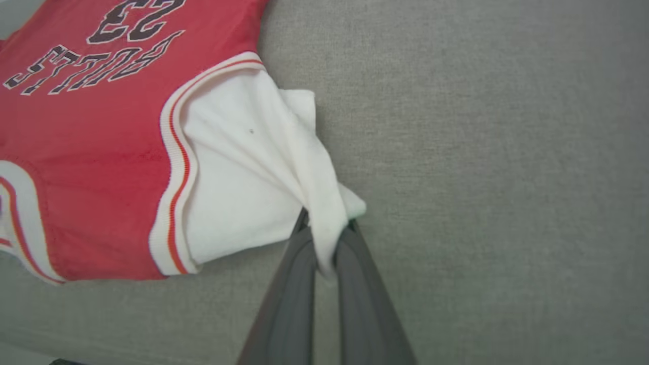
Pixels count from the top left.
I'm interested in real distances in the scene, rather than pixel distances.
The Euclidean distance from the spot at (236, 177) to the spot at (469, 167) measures 5.3 inches.
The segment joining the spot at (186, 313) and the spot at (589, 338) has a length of 8.6 inches.
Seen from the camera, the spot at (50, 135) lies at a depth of 6.5 inches.
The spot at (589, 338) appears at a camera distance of 4.5 inches.
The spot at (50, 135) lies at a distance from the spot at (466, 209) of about 11.0 inches.
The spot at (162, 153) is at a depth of 6.0 inches.
